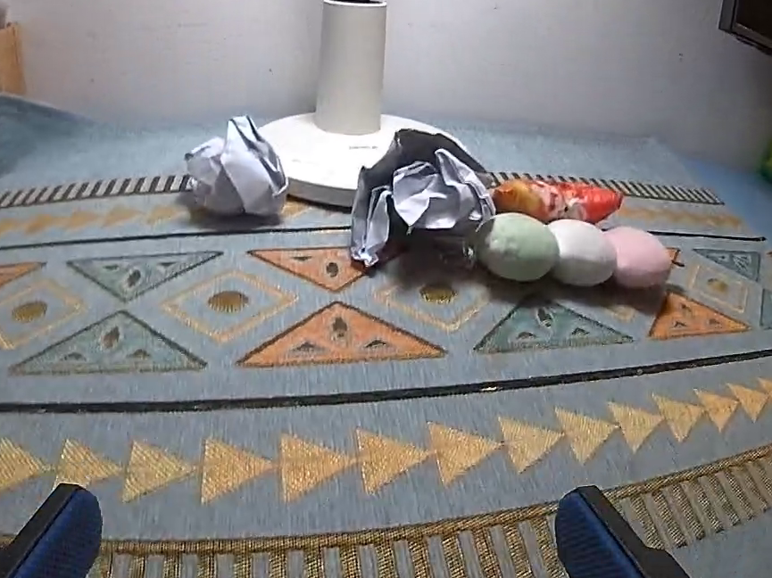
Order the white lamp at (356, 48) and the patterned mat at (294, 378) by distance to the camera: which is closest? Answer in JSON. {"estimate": "patterned mat"}
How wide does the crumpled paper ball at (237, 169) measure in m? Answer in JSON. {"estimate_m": 0.051}
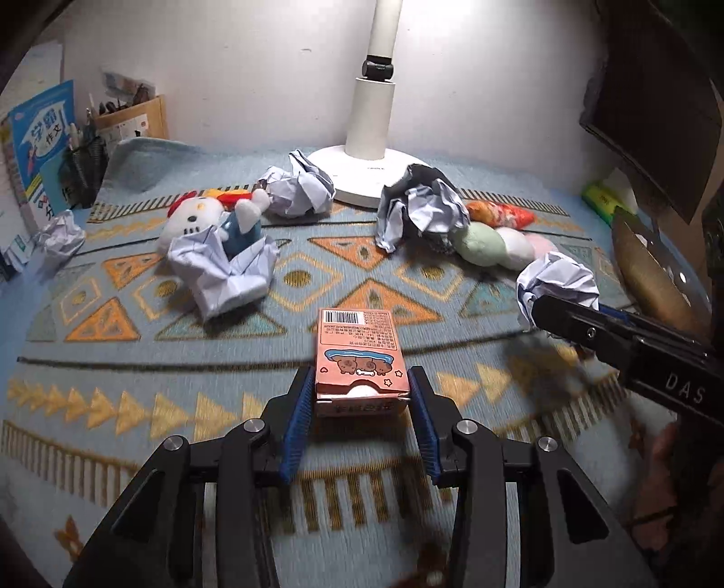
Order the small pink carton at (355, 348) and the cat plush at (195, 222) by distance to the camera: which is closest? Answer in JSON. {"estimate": "small pink carton"}
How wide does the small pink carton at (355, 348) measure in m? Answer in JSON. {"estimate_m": 0.040}
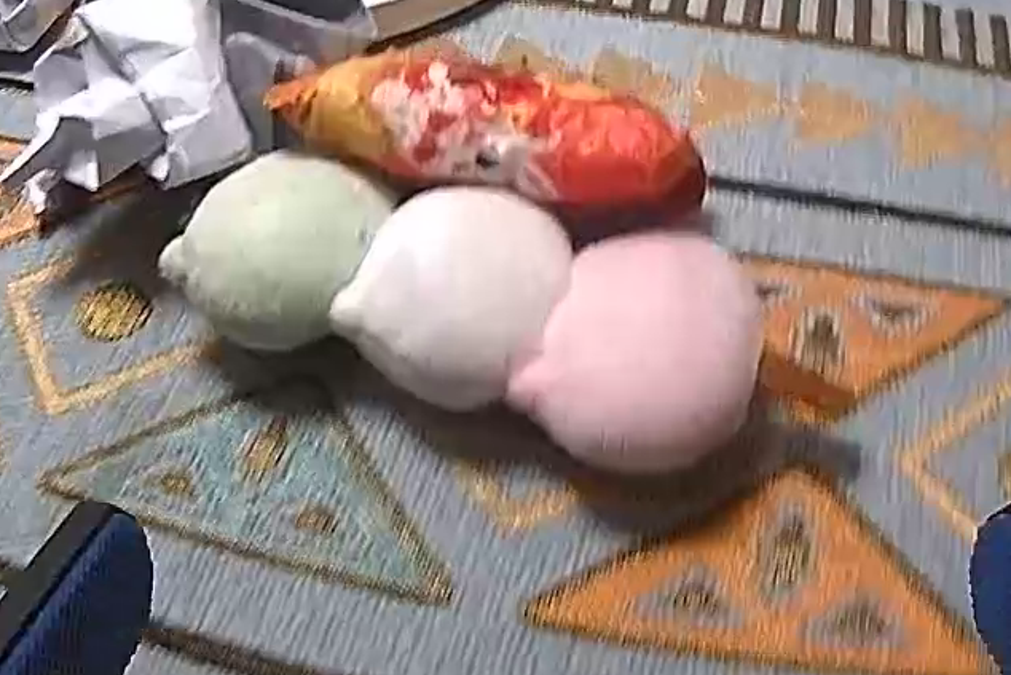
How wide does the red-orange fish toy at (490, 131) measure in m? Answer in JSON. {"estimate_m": 0.024}
